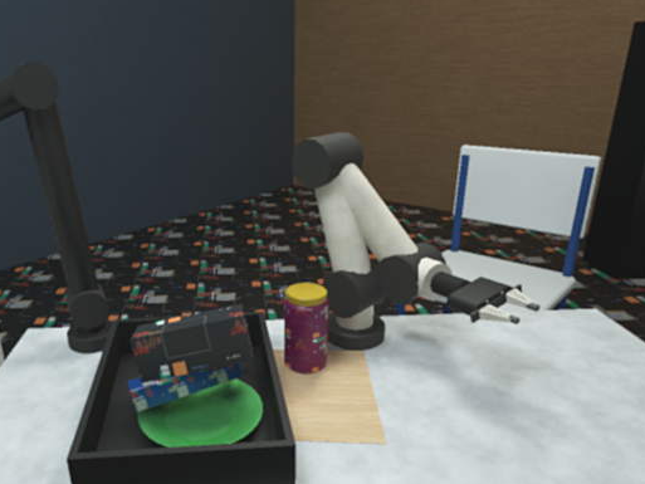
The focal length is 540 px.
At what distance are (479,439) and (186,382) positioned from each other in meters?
0.459

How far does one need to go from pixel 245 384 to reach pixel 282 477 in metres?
0.229

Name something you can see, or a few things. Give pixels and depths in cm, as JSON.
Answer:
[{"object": "jar", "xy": [306, 327], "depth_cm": 95.8}, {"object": "plate", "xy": [204, 416], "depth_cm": 84.9}, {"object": "box", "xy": [191, 343], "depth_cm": 83.4}]

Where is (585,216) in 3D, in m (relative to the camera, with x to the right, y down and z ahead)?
(0.806, -0.072, 1.873)

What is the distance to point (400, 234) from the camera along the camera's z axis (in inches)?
42.08

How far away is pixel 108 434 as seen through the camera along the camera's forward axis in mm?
796

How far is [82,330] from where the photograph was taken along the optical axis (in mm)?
1025

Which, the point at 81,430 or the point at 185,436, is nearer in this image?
the point at 81,430

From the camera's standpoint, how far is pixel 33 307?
2.576m

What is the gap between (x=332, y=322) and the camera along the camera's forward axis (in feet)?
3.680

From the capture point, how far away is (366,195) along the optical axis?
1.053 m

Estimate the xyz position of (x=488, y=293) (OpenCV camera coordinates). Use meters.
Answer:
(0.267, 0.088, 0.950)

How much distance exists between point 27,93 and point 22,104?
0.036 metres

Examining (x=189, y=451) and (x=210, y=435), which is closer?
(x=189, y=451)

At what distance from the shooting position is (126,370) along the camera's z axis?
0.970 metres

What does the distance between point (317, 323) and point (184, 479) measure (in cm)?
36.9

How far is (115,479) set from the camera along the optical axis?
2.179 ft

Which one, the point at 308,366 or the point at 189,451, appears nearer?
the point at 189,451
